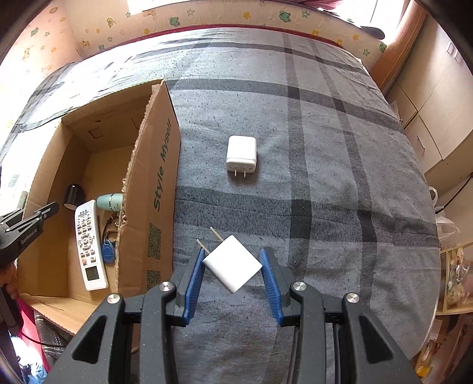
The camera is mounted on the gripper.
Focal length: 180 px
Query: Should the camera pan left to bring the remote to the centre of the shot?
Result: Yes
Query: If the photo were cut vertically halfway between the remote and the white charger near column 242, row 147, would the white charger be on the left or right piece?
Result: Right
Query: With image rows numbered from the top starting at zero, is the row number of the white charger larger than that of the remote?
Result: No
